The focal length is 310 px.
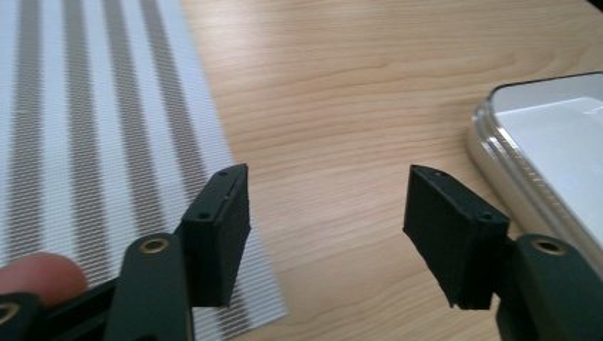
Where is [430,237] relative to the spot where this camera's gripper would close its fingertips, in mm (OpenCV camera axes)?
(26, 11, -28)

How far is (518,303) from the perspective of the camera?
0.06 meters

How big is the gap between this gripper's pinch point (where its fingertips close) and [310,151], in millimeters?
61

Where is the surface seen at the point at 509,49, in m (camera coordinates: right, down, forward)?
(0.188, -0.110, 0.276)

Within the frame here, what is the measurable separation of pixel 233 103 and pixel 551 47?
31.1 cm

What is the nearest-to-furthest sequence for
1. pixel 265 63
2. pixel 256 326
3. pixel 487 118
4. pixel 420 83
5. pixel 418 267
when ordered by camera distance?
pixel 256 326, pixel 418 267, pixel 487 118, pixel 265 63, pixel 420 83

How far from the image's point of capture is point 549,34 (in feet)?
1.00

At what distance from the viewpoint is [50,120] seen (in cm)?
15.1

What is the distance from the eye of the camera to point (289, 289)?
0.13m

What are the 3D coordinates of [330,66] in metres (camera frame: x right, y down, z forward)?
(0.020, -0.073, 0.215)

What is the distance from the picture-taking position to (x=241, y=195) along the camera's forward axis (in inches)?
3.50

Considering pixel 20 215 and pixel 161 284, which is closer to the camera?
pixel 161 284

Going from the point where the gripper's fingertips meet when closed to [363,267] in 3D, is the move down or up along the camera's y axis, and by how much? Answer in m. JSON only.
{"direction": "down", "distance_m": 0.037}

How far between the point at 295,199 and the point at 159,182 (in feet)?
0.21

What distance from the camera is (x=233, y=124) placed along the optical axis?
0.17m

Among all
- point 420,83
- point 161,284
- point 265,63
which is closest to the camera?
point 161,284

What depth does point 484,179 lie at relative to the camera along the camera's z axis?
0.19m

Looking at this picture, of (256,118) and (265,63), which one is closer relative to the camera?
(256,118)

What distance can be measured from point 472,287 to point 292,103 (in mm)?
144

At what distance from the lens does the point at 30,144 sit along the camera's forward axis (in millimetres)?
142

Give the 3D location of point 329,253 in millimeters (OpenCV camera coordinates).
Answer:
(13, 38, 143)

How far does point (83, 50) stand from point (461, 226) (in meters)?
0.21

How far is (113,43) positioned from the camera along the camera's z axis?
0.19m

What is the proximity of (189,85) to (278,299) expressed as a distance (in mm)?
128

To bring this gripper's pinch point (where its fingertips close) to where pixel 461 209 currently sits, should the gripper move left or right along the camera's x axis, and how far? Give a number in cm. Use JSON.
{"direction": "right", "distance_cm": 2.8}

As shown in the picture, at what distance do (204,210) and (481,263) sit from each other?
2.53 inches

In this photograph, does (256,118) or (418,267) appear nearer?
(418,267)
